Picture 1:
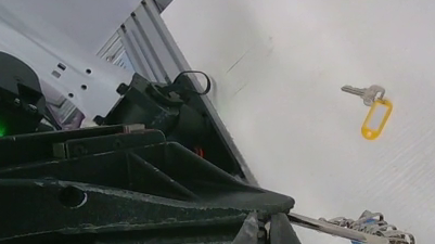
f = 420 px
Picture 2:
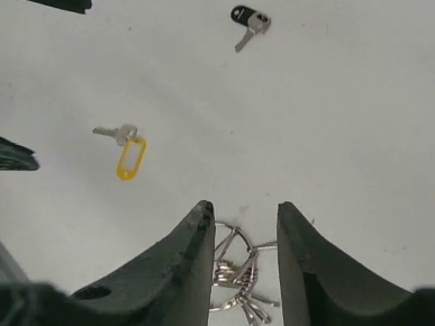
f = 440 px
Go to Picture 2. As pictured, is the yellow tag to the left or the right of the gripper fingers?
Left
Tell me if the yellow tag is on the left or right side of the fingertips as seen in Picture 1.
Right
